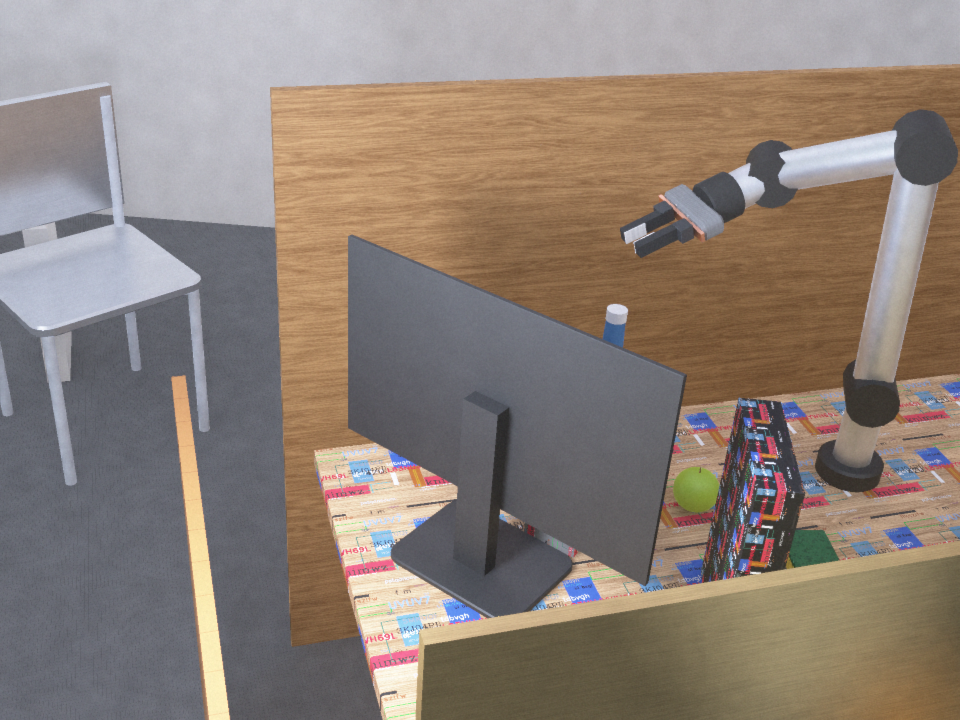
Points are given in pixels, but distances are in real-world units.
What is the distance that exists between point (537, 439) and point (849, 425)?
1.969 feet

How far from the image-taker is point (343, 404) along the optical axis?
2157 millimetres

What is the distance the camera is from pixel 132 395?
3214 millimetres

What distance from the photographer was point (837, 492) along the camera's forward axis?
5.908 ft

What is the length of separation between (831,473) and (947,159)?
21.02 inches

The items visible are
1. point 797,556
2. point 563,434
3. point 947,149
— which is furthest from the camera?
point 797,556

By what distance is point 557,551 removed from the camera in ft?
5.34

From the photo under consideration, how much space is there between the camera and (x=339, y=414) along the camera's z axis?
2167 mm

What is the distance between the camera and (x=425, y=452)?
62.57 inches

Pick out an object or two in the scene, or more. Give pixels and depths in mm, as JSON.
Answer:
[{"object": "monitor", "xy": [507, 430], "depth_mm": 1471}]

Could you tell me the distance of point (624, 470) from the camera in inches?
54.06

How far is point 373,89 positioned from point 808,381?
3.869ft

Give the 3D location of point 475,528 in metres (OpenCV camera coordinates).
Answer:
(-0.006, 0.228, 1.546)

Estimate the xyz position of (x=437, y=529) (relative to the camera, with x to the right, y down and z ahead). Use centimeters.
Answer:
(-6.1, 24.5, 165.2)

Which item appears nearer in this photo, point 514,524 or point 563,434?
point 563,434

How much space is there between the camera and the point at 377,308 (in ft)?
5.03

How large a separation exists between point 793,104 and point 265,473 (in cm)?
161.2

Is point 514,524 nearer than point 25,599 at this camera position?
Yes
